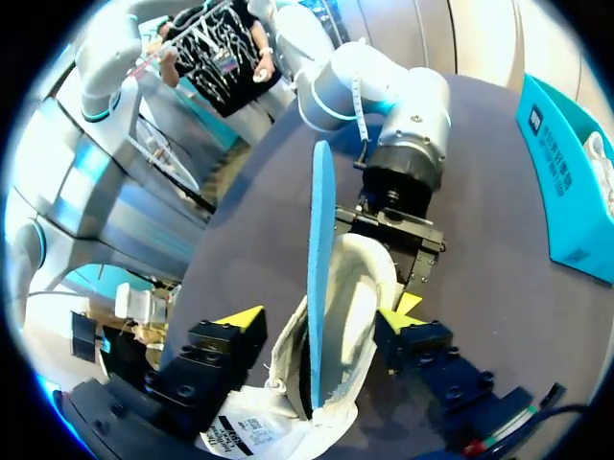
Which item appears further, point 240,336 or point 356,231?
point 356,231

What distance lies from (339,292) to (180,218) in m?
0.710

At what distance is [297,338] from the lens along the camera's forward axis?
0.542 feet

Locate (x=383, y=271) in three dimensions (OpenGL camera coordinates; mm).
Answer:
(46, -27, -143)

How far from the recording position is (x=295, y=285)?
275 millimetres

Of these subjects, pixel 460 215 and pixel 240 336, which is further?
pixel 460 215

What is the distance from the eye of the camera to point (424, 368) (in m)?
0.056

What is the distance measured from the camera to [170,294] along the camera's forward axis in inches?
35.63

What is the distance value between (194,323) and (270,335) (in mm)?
181

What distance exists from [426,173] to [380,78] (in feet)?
0.522

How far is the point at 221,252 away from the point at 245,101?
0.786 meters

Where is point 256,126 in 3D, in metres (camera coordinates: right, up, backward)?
(-0.321, 0.551, -0.872)

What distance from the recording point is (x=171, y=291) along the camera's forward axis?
905 millimetres

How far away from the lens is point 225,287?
1.032 ft

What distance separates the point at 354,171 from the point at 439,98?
0.620 feet

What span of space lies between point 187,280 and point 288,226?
0.262 metres

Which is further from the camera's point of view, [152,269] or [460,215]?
[152,269]

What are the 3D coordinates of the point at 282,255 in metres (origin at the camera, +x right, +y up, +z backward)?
(-0.058, -0.030, -0.302)

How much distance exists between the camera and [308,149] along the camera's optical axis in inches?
15.33

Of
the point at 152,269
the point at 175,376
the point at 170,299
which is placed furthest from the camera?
the point at 170,299

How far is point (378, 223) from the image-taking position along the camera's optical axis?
0.693ft

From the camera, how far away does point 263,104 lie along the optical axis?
821mm

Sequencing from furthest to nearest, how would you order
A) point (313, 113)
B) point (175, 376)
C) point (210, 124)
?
point (210, 124) → point (313, 113) → point (175, 376)
